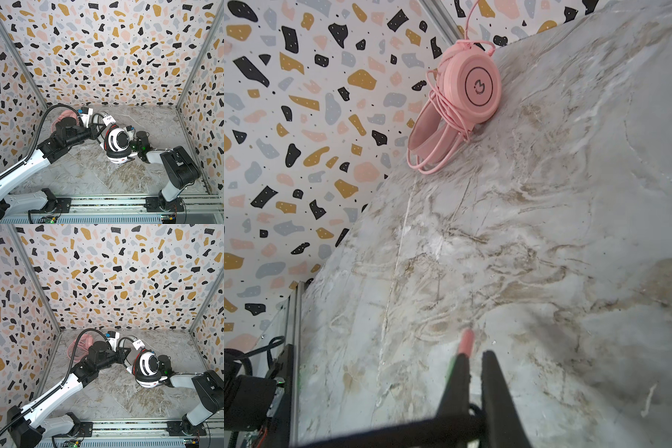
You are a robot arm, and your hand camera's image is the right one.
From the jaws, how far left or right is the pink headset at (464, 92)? 0.5 inches left
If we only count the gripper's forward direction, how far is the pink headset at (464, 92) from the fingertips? approx. 14.2 inches
